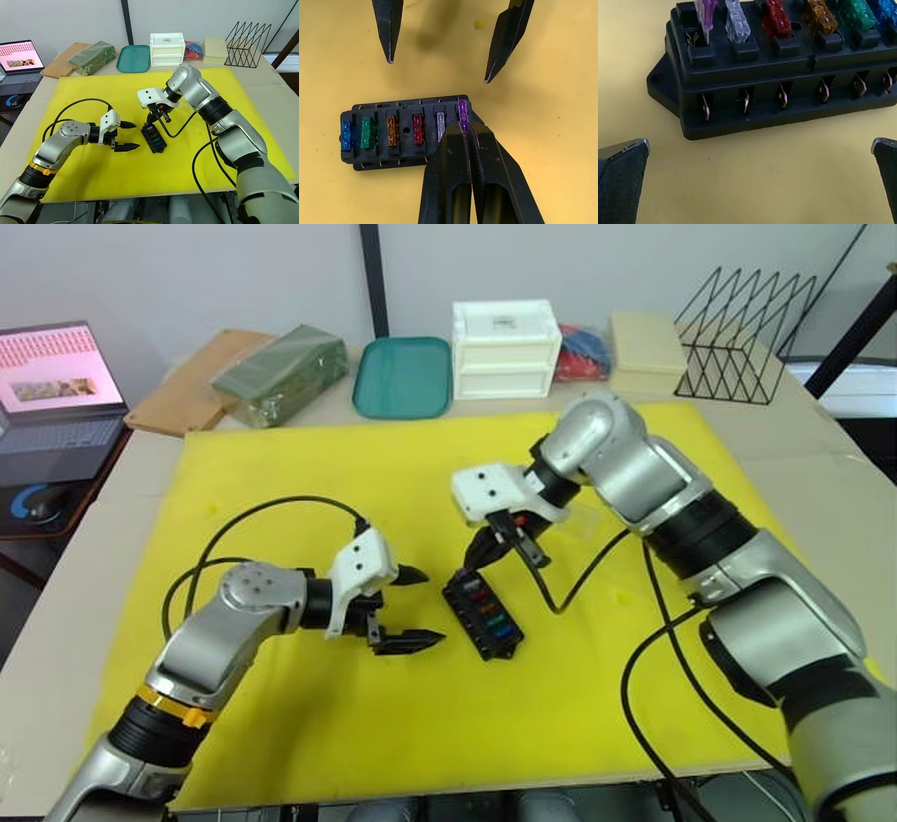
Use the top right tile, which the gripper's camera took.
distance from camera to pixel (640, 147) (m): 0.096
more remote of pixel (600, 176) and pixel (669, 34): pixel (669, 34)
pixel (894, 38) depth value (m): 0.129
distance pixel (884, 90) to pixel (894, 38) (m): 0.023
